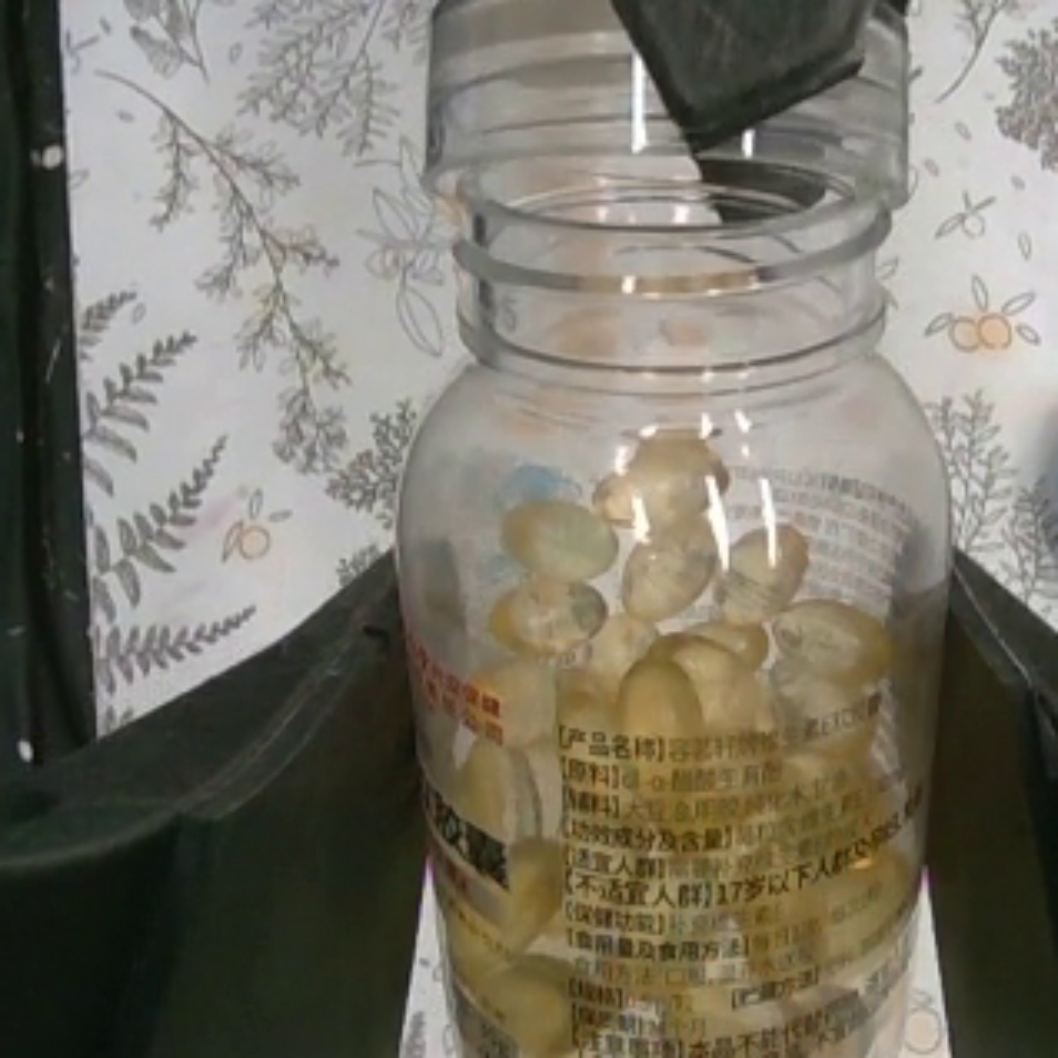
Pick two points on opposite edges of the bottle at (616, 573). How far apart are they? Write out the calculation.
Actual size ≈ 4.7 cm
Endpoints: (398, 558), (942, 596)
Size in the image = √((942 − 398)² + (596 − 558)²) = 545 px
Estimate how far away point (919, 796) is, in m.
0.119
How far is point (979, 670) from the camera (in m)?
0.110
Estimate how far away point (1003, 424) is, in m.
0.334
